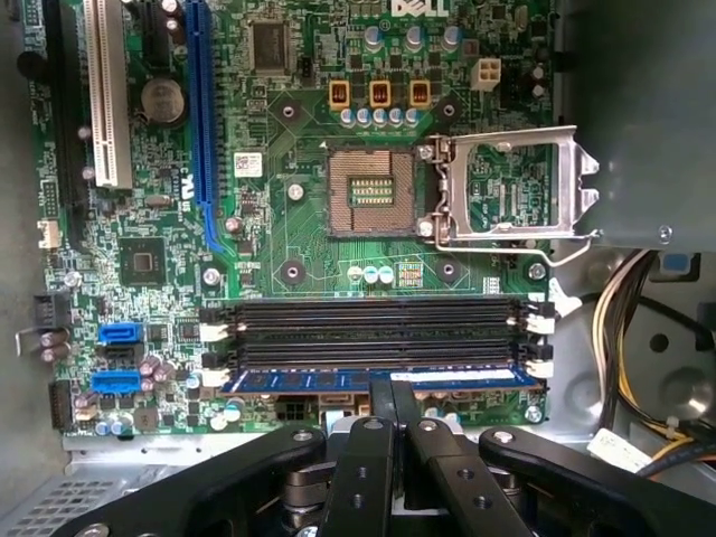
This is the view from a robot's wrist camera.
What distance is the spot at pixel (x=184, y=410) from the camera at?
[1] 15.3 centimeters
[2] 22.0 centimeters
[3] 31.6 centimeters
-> 2
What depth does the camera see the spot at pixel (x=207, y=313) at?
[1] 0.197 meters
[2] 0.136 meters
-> 1
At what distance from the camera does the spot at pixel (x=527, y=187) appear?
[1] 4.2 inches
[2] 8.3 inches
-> 2
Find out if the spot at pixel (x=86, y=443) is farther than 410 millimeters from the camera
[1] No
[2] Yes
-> 1
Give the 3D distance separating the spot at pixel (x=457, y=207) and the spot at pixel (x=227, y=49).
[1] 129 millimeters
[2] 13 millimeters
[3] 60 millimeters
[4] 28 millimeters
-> 1
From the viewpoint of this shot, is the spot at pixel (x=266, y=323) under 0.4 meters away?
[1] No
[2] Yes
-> 2
